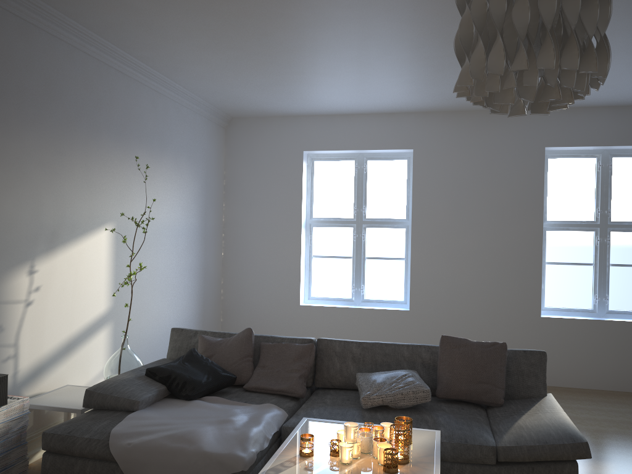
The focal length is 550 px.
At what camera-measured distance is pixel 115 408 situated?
9.74 feet

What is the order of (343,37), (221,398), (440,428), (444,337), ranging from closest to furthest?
(440,428)
(221,398)
(444,337)
(343,37)

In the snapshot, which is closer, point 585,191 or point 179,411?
point 179,411

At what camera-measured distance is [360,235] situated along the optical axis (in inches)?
242

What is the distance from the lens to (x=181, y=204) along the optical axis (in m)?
5.27

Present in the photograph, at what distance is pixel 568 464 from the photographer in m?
2.59

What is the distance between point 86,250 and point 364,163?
129 inches

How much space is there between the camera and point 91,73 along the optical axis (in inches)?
153

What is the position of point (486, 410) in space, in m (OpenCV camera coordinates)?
(1.03, 0.99, 3.30)

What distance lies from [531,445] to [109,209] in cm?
324

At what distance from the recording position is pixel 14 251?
322cm

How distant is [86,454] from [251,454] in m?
0.81

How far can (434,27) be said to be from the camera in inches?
138

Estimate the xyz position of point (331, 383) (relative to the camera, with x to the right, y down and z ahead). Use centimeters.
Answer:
(10, 91, 361)

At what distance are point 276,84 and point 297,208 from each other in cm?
160

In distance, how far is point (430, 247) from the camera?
18.9ft

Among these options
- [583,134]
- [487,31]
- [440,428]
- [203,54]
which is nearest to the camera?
[487,31]

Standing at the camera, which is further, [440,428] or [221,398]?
[221,398]

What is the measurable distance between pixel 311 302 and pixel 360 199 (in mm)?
1299

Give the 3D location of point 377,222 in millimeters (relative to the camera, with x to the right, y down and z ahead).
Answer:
(684, -258, 6093)

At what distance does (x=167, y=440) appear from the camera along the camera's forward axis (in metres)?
2.59

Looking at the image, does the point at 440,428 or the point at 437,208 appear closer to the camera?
the point at 440,428

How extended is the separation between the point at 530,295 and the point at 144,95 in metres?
4.13
